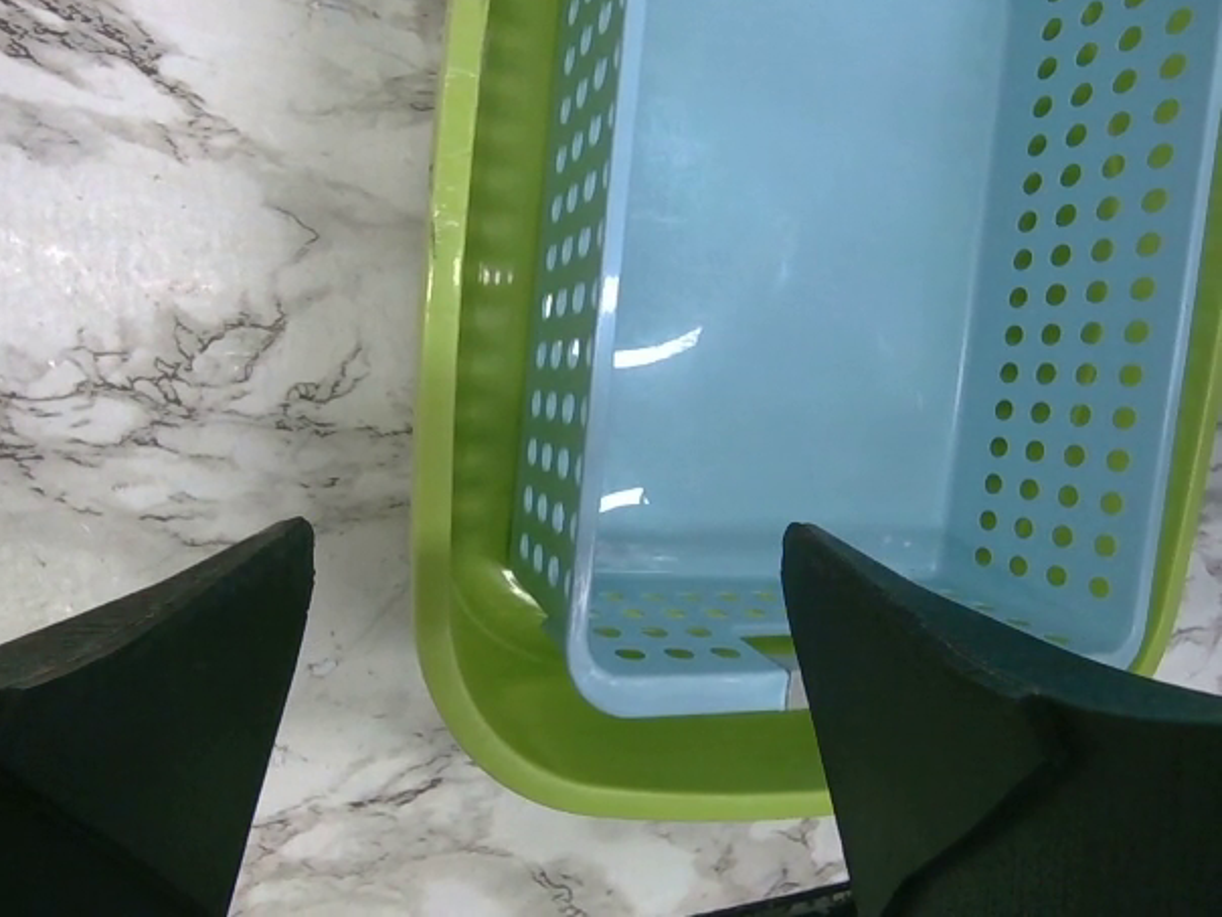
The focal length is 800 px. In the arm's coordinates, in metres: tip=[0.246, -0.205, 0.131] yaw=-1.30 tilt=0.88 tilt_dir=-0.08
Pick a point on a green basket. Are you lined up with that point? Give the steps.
Green basket: pixel (504, 693)
Where the gripper would land, going straight down: (420, 476)
Gap right in the picture ≈ 0.010 m
Gap up in the picture ≈ -0.054 m
Picture right, in the arm's axes = (cos(yaw), sin(yaw)) = (cos(-1.30), sin(-1.30)) = (0.267, -0.964)
Picture up, in the arm's axes = (-sin(yaw), cos(yaw)) = (0.964, 0.267)
Move = gap right * picture right + gap up * picture up = 0.010 * (0.267, -0.964) + (-0.054) * (0.964, 0.267) = (-0.049, -0.024) m
New position = tip + move = (0.246, -0.205) + (-0.049, -0.024) = (0.197, -0.229) m
Length of the move = sqrt((-0.049)^2 + (-0.024)^2) = 0.055 m
Lined up (within 0.02 m)? 0.055 >= 0.02, so no
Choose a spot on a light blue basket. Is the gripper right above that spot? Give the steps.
Light blue basket: pixel (879, 193)
Where the gripper would land, going straight down: (420, 476)
Gap right in the picture ≈ 0.182 m
Gap up in the picture ≈ 0.106 m
Picture right, in the arm's axes = (cos(yaw), sin(yaw)) = (cos(-1.30), sin(-1.30)) = (0.267, -0.964)
Picture up, in the arm's axes = (-sin(yaw), cos(yaw)) = (0.964, 0.267)
Move = gap right * picture right + gap up * picture up = 0.182 * (0.267, -0.964) + 0.106 * (0.964, 0.267) = (0.151, -0.147) m
New position = tip + move = (0.246, -0.205) + (0.151, -0.147) = (0.397, -0.352) m
Length of the move = sqrt(0.151^2 + (-0.147)^2) = 0.211 m
Lined up (within 0.02 m)? 0.211 >= 0.02, so no
